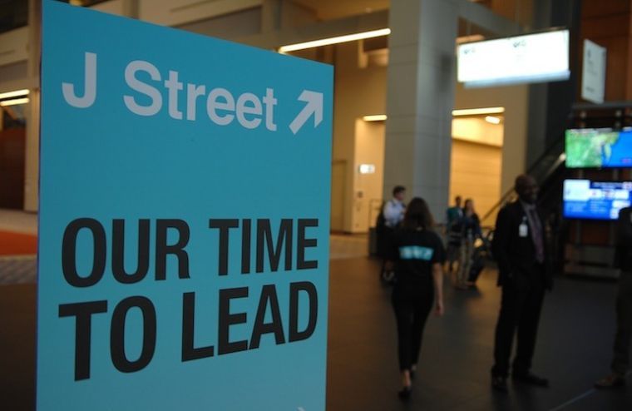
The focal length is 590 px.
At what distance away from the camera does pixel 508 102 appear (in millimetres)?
18266

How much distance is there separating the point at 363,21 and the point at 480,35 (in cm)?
363

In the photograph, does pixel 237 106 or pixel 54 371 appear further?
pixel 237 106

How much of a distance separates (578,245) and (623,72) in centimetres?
367

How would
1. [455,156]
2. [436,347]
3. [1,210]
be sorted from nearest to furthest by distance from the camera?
[436,347] < [1,210] < [455,156]

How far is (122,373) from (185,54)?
2.19 ft

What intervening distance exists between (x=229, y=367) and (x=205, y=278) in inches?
8.3

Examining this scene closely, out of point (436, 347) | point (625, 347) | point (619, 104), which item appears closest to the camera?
point (625, 347)

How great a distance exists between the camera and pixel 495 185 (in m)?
25.3

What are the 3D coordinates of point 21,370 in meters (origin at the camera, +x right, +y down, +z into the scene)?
(-2.39, 1.34, 4.74)

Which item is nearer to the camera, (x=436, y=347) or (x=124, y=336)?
(x=124, y=336)

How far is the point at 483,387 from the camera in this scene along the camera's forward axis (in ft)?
15.7

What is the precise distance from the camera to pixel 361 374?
4.96m

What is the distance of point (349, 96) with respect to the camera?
21.6 metres

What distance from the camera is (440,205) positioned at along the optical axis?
13727 mm

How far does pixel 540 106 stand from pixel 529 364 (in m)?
15.3

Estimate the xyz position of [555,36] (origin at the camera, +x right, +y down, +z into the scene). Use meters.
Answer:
(4.40, -3.11, 10.77)

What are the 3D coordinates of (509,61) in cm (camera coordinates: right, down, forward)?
(372, -277, 1126)

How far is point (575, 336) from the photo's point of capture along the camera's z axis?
668cm

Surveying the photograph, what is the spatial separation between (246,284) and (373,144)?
68.8 ft

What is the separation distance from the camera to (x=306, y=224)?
1.45 metres

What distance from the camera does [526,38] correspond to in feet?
36.3

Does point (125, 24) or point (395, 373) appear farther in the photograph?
point (395, 373)
